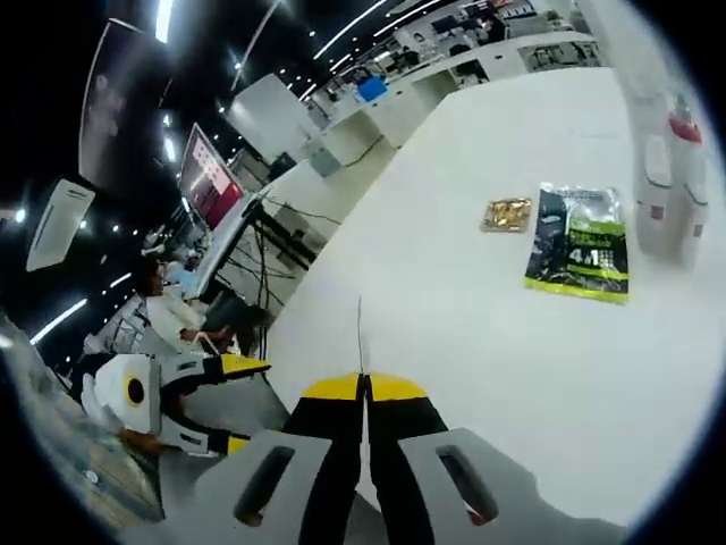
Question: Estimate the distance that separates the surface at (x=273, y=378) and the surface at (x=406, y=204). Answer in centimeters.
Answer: 38.7 centimeters

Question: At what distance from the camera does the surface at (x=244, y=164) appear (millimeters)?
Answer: 4610 millimeters

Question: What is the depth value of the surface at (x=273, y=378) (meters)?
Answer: 0.351 meters

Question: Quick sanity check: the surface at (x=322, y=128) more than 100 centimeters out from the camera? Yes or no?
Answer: yes

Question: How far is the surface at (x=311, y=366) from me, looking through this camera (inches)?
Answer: 12.7 inches

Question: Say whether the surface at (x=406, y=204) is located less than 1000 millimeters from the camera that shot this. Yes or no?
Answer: yes

